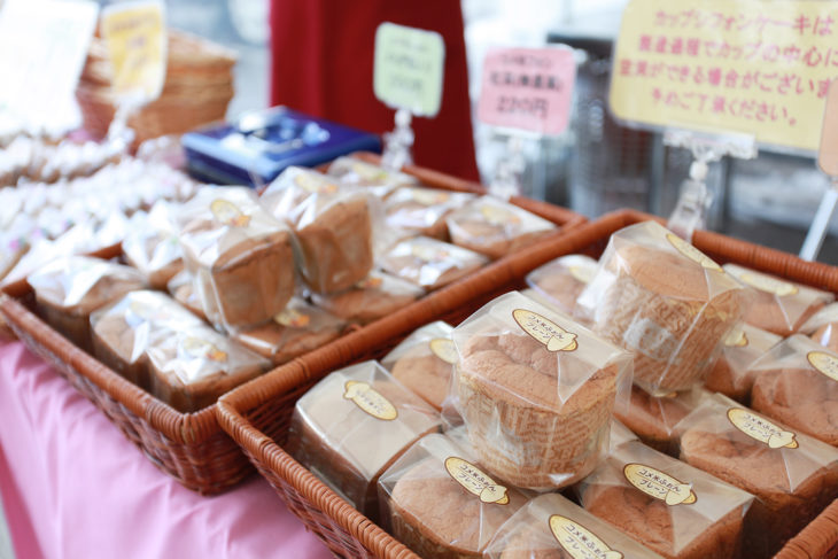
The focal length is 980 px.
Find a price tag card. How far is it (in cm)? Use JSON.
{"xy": [528, 88], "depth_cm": 81.7}
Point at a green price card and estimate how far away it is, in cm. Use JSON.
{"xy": [409, 68], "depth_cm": 88.5}
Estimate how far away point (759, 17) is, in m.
0.704
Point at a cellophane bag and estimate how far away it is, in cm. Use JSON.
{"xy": [536, 390], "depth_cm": 54.2}
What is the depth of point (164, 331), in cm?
69.2
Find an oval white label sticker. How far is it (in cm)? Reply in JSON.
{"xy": [659, 484], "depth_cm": 55.9}
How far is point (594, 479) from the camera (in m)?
0.568
